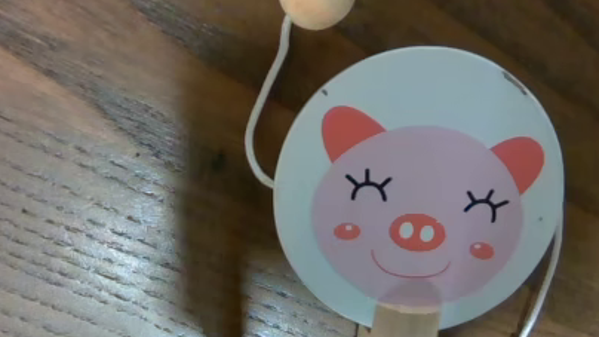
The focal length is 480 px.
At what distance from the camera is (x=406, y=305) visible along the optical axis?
0.09m

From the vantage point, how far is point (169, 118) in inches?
3.43

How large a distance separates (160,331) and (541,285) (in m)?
0.08

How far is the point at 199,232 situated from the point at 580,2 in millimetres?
80

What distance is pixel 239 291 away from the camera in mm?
96

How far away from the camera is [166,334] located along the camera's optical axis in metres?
0.10

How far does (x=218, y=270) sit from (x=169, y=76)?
3.8cm

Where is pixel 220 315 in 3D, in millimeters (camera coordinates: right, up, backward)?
(-16, -30, -97)

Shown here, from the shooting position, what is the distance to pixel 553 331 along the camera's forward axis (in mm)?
100

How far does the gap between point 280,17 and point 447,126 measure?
3.3 cm

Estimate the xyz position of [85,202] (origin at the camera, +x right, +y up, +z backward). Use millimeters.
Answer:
(-40, -6, -91)

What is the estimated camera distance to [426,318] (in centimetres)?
8.5

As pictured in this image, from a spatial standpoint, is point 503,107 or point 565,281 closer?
point 503,107

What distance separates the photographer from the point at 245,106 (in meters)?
0.09

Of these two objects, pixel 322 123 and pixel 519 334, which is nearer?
pixel 322 123

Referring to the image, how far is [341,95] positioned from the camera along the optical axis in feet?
0.26

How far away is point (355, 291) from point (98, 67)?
5.9 centimetres

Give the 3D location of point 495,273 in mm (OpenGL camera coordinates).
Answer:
(36, -19, -85)

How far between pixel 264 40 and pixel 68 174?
1.68 inches

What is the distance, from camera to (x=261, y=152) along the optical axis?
89 millimetres
